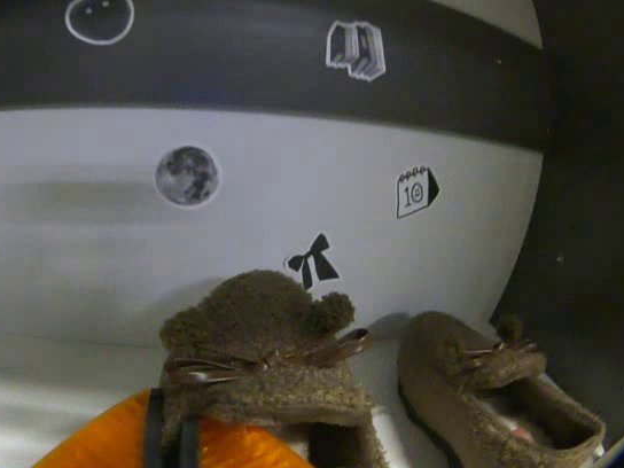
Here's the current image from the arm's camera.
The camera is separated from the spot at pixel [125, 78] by 17.9 centimetres.
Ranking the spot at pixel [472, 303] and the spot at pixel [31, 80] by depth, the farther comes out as the spot at pixel [472, 303].
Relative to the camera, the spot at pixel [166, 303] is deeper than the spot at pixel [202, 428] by 13.6 centimetres.
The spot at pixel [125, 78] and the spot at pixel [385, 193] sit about 19.7 centimetres from each other.
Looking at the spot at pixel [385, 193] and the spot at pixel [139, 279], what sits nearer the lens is the spot at pixel [139, 279].
